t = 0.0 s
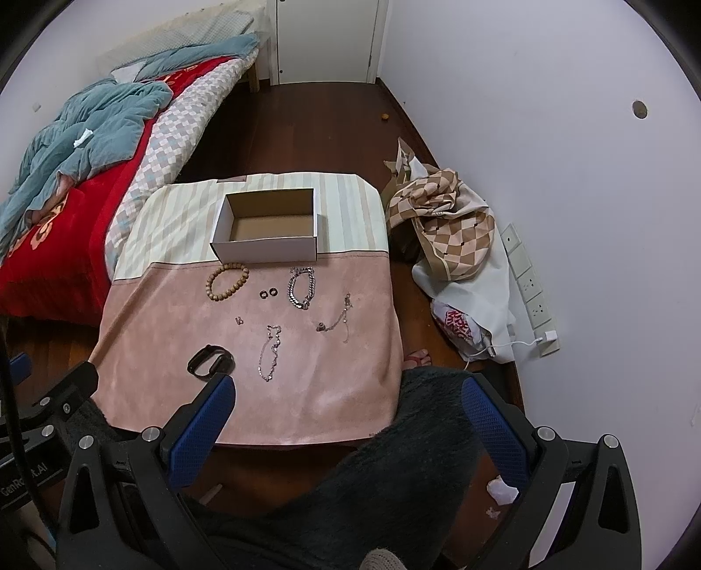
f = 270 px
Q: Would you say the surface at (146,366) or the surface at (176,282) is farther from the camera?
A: the surface at (176,282)
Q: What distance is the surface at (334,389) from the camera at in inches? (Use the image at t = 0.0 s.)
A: 15.3 inches
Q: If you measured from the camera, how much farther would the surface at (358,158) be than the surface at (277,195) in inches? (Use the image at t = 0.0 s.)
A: 33.6 inches
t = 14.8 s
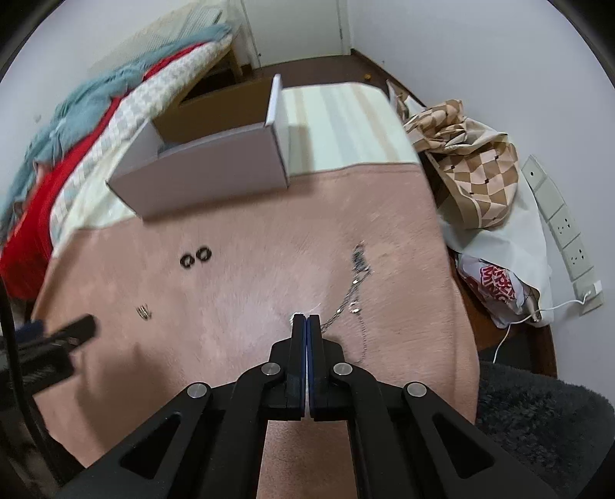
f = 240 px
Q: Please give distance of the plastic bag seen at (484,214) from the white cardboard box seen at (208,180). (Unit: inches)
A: 21.8 inches
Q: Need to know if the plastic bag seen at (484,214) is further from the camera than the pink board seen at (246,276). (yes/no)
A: yes
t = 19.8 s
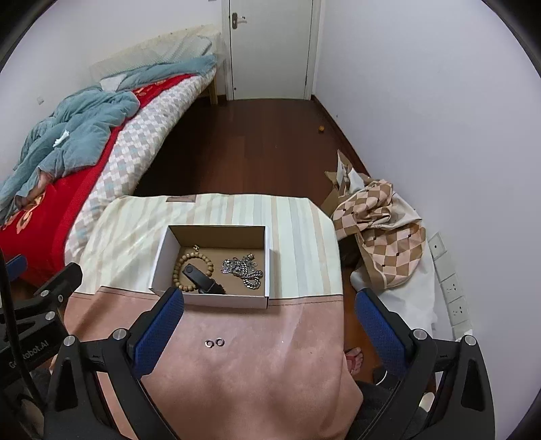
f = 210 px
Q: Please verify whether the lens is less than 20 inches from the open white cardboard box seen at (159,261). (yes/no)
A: yes
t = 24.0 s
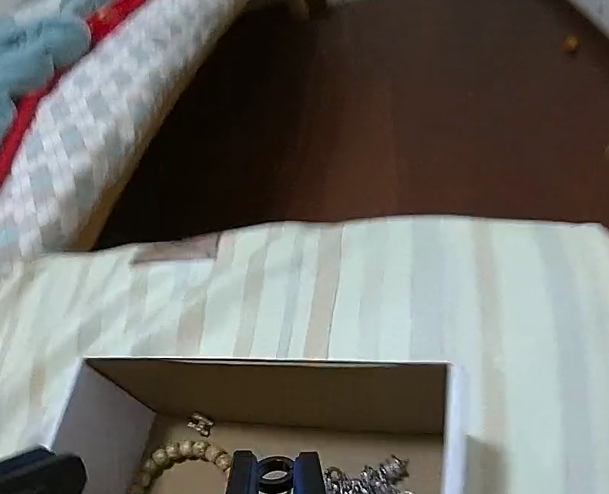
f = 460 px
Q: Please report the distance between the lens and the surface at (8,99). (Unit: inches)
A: 24.4 inches
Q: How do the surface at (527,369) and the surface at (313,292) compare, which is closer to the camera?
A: the surface at (527,369)
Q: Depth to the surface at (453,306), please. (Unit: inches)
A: 9.5 inches
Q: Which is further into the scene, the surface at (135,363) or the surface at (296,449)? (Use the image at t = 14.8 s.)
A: the surface at (135,363)
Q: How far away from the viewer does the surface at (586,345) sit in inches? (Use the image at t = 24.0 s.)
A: 7.8 inches
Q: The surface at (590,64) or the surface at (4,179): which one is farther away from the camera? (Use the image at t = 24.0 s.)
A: the surface at (590,64)
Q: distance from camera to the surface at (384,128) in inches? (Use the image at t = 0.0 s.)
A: 59.4 inches
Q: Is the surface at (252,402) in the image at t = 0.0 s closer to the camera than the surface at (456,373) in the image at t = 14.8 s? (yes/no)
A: no
